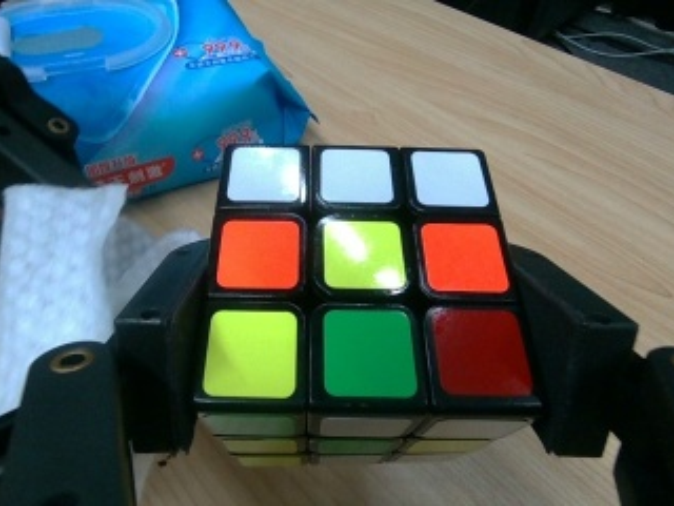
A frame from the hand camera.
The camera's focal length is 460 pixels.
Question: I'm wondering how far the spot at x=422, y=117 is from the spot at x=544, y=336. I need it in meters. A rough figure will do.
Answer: about 0.27 m

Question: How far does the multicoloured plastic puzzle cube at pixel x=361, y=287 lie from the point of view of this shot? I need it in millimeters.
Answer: about 72 mm

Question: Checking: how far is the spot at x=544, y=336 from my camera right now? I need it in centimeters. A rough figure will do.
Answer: about 7 cm

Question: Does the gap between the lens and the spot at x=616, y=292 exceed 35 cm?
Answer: no

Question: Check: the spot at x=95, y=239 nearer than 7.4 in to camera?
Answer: yes

